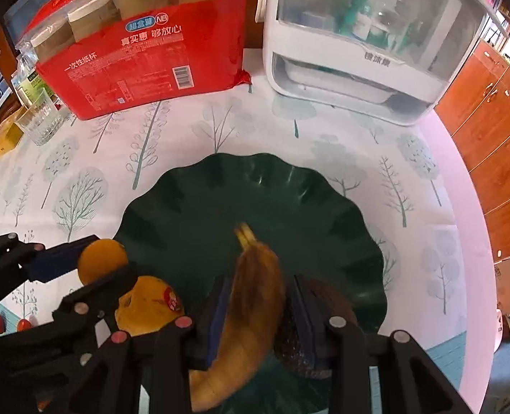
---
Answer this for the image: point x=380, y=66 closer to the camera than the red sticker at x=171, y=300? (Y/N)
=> N
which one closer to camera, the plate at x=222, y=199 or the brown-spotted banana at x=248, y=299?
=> the brown-spotted banana
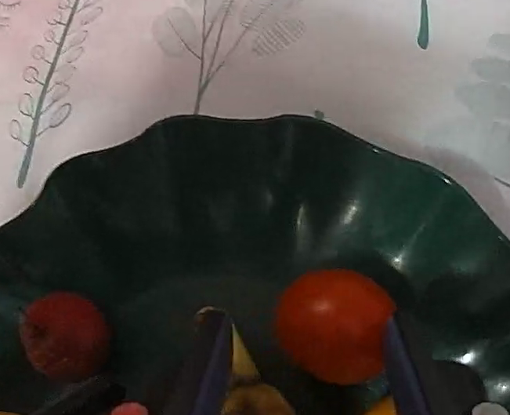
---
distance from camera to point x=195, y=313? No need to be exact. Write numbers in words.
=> one hundred sixty millimetres
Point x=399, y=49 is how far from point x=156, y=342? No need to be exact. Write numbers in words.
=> one hundred forty-six millimetres
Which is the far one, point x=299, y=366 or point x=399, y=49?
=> point x=399, y=49
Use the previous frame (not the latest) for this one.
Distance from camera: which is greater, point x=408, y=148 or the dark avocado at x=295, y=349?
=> point x=408, y=148
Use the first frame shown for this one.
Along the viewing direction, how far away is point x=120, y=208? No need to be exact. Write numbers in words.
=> two hundred three millimetres
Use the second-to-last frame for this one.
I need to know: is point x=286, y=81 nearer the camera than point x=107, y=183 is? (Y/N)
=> N
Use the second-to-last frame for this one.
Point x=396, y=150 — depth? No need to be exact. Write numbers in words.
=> two hundred fifty millimetres
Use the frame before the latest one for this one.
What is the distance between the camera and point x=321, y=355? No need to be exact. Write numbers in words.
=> sixty-one millimetres
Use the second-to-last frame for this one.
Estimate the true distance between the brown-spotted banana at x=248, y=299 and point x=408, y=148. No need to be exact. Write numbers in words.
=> two hundred ninety-eight millimetres
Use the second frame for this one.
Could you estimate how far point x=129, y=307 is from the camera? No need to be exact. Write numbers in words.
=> one hundred sixty-seven millimetres
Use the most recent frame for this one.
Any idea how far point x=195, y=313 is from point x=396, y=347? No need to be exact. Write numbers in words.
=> seventy-nine millimetres
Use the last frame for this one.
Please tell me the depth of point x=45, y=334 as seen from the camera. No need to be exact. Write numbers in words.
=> one hundred forty-nine millimetres
